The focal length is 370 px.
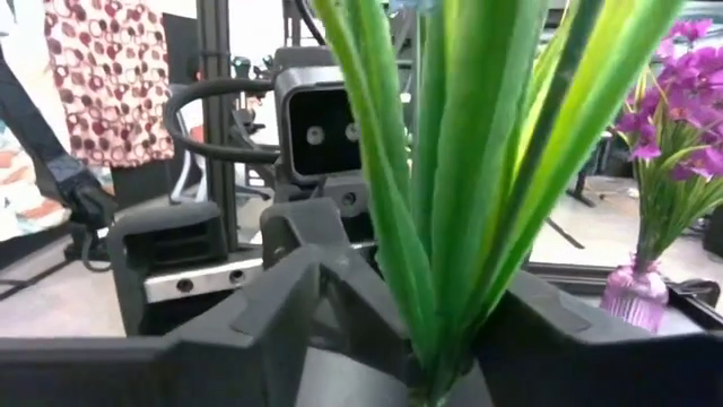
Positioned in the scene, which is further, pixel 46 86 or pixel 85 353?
pixel 46 86

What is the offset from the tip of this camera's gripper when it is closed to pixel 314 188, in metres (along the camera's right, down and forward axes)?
(-0.033, -0.024, 0.071)

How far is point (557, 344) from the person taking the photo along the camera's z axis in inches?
2.39

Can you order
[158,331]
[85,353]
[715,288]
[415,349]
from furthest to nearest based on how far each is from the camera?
1. [715,288]
2. [158,331]
3. [415,349]
4. [85,353]

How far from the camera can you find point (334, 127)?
0.18 m

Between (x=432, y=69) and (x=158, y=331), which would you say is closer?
(x=432, y=69)

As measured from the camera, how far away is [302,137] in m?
0.17

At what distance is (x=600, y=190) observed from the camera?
4482 millimetres

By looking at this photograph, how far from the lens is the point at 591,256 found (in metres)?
2.73

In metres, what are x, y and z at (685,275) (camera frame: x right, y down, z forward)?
(2.240, 0.522, 2.492)

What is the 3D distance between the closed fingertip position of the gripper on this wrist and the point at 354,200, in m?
0.07

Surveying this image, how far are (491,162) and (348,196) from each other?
0.11 m

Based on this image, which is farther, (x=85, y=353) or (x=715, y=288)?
(x=715, y=288)

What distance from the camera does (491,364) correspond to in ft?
0.27

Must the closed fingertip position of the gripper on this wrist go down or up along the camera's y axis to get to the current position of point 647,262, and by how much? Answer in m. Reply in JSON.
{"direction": "down", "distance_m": 0.054}

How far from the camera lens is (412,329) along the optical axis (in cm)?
8.6

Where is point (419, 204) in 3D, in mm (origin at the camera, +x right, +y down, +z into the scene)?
(13, 1, 79)

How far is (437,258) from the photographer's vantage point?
7.9cm

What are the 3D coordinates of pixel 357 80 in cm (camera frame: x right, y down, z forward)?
(0.0, -2.3, 7.0)

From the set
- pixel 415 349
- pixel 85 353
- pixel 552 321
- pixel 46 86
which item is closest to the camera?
pixel 85 353

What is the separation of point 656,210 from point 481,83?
0.45 meters

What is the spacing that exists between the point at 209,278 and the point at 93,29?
318.2 cm

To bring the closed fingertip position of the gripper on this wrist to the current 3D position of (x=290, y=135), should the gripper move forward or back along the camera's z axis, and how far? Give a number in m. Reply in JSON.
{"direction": "forward", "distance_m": 0.062}

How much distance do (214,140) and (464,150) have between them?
54.5 centimetres

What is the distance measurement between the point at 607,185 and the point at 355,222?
17.960 feet

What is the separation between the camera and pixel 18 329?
1600 millimetres

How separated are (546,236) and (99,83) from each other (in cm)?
369.3
